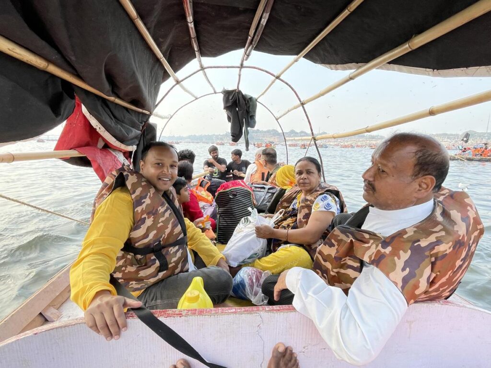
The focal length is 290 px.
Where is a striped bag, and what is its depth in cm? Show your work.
Position in the image: (231, 207)
Opposite edges: (220, 242), (240, 180)
Apparent size = sqrt((240 - 220)^2 + (242 - 180)^2) = 65 px
Actual size ≈ 50.9 cm
Depth = focal length * actual size / apparent size = 290 * 50.9 / 65 = 227.1 cm
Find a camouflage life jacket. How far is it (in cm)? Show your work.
Position in the image: (408, 249)
Opposite edges: (313, 267), (482, 235)
Apparent size = sqrt((482 - 313)^2 + (267 - 235)^2) = 172 px
Actual size ≈ 52.4 cm
Depth = focal length * actual size / apparent size = 290 * 52.4 / 172 = 88.3 cm
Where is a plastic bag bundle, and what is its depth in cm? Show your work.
Position in the image: (247, 240)
Opposite edges: (231, 265), (282, 210)
Apparent size = sqrt((282 - 231)^2 + (265 - 210)^2) = 75 px
Actual size ≈ 43.3 cm
Depth = focal length * actual size / apparent size = 290 * 43.3 / 75 = 167.4 cm
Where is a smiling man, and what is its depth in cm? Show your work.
Position in the image: (141, 246)
Opposite edges: (116, 339), (169, 144)
Apparent size = sqrt((169 - 116)^2 + (339 - 144)^2) = 202 px
Actual size ≈ 85.4 cm
Depth = focal length * actual size / apparent size = 290 * 85.4 / 202 = 122.6 cm
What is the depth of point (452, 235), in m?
0.86
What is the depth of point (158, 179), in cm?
135.2
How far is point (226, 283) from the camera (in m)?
1.35
